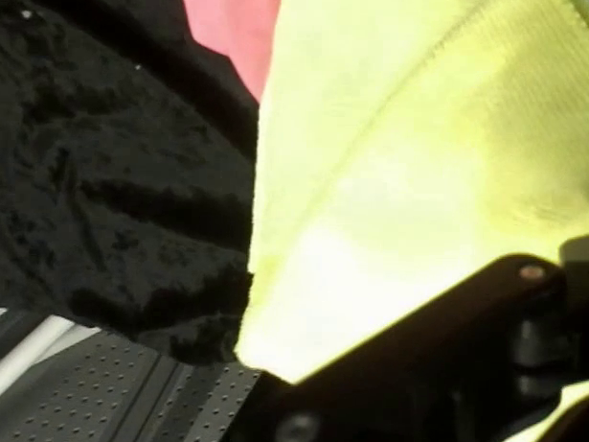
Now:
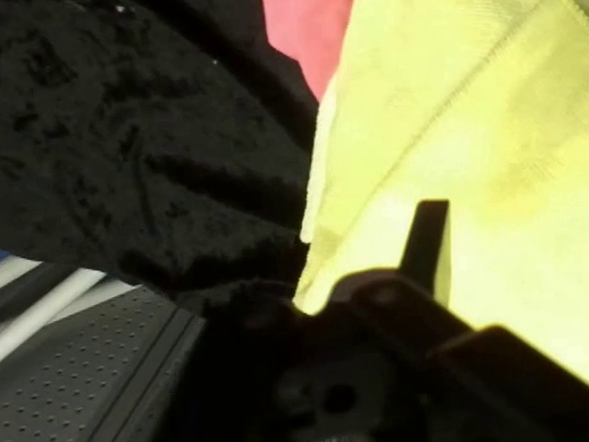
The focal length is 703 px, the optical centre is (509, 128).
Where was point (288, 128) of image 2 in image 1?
[231, 139]
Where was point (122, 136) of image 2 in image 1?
[51, 162]
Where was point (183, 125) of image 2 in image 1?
[117, 143]
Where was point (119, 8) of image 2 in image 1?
[25, 13]
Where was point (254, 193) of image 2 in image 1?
[208, 215]
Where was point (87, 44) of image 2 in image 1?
out of view
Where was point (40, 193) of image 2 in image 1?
out of view
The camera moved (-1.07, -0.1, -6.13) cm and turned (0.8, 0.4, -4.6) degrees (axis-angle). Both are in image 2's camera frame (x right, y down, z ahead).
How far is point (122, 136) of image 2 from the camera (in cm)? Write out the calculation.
In image 1: (51, 162)
Lens distortion: small
Without the rotation = (51, 162) rotated by (-0.8, -0.4, 4.6) degrees = (42, 135)
Disparity in x = 42 - 122 = -80 px
Pixels from centre = 42 - 509 = -467 px
Depth = (focal length * move right - pixels from centre * move ahead) / disparity = (703 * (-1.07) - (-467) * (-6.13)) / (-80) = (-752.21 - 2862.71) / (-80) = -3614.92 / (-80) = 45.2 cm
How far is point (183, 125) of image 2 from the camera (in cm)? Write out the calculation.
In image 1: (117, 143)
Lens distortion: small
Without the rotation = (117, 143) rotated by (-0.8, -0.4, 4.6) degrees = (110, 121)
Disparity in x = 110 - 183 = -73 px
Pixels from centre = 110 - 509 = -399 px
Depth = (focal length * move right - pixels from centre * move ahead) / disparity = (703 * (-1.07) - (-399) * (-6.13)) / (-73) = (-752.21 - 2445.87) / (-73) = -3198.08 / (-73) = 43.8 cm
